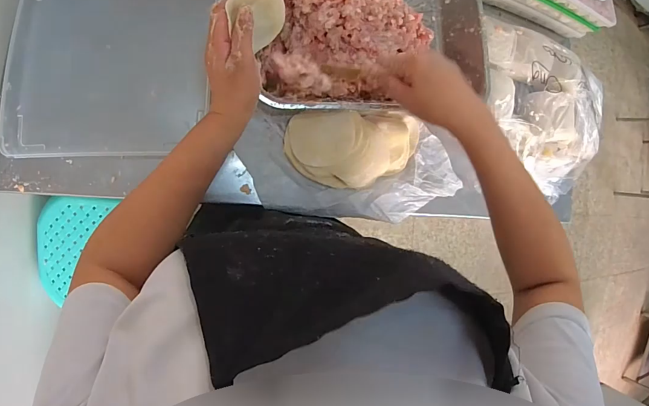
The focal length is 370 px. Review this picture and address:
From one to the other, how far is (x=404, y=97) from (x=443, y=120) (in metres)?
0.05

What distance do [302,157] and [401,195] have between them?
154mm

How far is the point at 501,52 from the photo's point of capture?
46.5 centimetres

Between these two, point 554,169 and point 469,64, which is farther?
point 554,169

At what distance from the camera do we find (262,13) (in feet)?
1.16

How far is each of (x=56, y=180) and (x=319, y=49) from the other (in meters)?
0.39

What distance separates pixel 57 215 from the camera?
2.001 feet

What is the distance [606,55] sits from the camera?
1672 millimetres

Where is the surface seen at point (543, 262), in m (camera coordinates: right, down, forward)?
(0.211, 0.056, 0.310)

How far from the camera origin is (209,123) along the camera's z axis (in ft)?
1.15

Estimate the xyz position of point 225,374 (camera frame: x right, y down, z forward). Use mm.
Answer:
(-51, 89, 175)

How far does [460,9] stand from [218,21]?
0.36 meters

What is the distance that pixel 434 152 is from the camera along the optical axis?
526 mm

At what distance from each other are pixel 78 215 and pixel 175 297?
1.853 feet

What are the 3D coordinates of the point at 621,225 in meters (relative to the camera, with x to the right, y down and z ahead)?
(1.846, 0.132, 1.766)

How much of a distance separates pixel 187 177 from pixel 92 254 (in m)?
0.12

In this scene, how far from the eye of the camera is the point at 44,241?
0.60 meters

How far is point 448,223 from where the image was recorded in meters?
1.48

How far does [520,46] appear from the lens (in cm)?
48.1

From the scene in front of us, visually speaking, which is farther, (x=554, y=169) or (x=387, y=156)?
(x=554, y=169)
